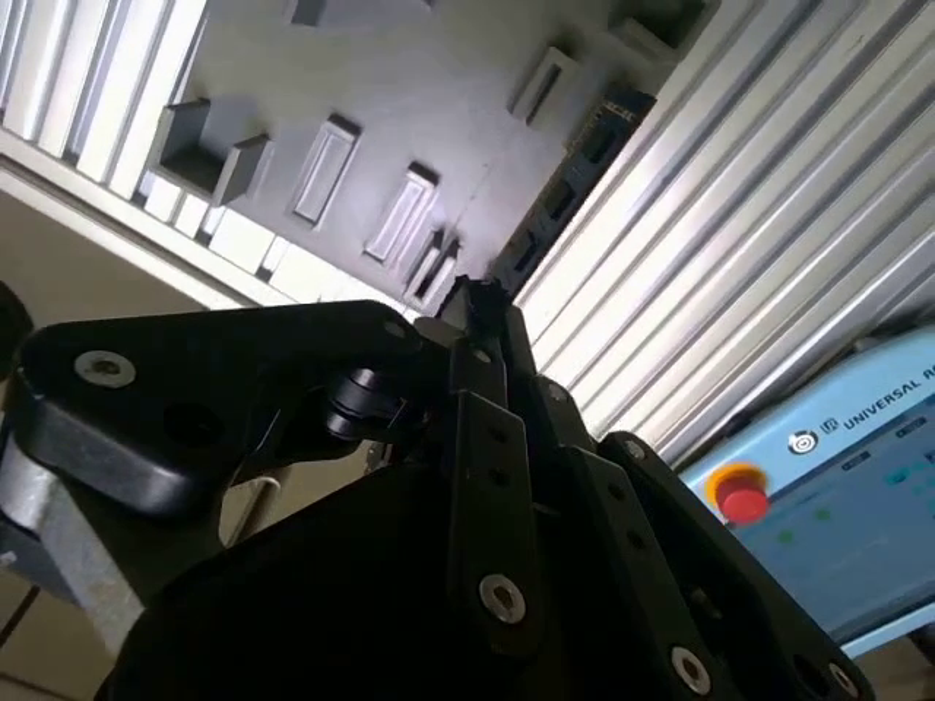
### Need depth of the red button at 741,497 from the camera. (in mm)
It's roughly 346 millimetres from the lens.

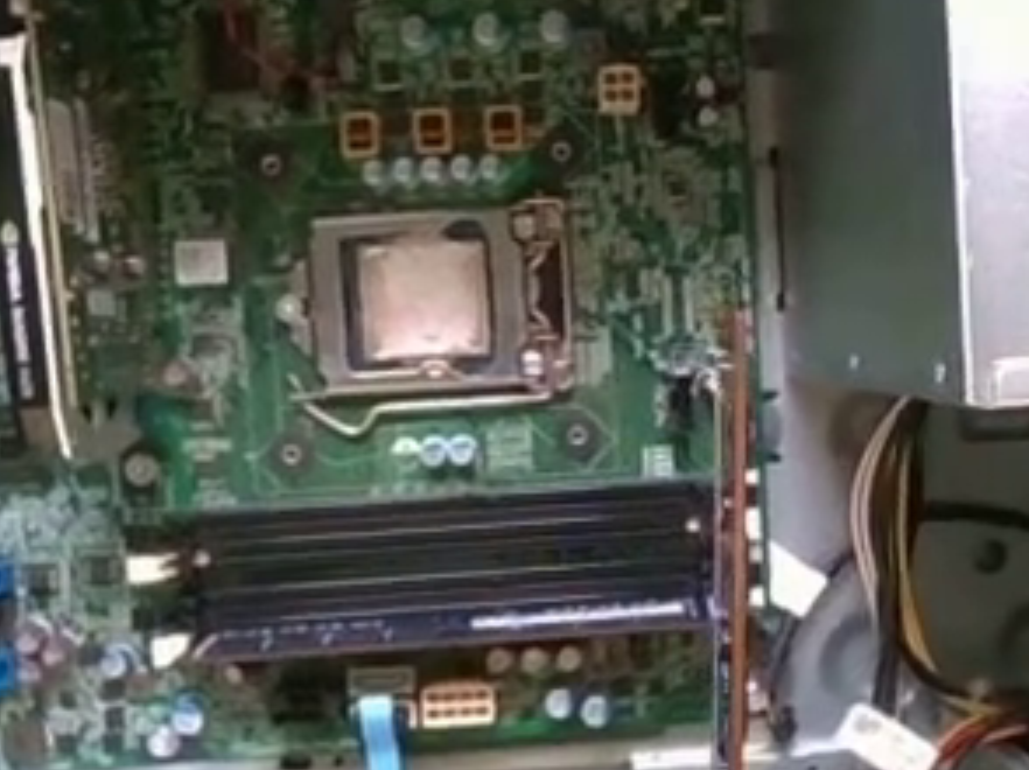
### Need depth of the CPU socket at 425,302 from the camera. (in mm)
It's roughly 359 millimetres from the lens.

